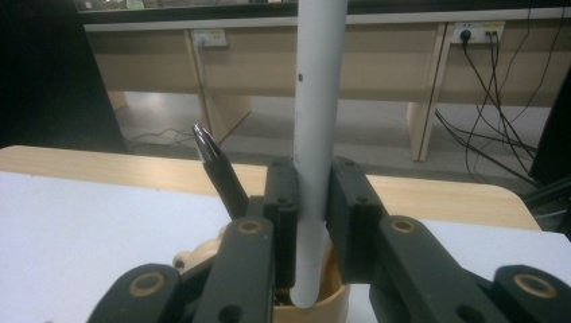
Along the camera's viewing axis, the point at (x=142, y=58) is 1.59 metres out.
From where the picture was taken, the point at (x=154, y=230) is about 0.29 metres away.
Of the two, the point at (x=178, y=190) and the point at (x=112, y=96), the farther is the point at (x=112, y=96).
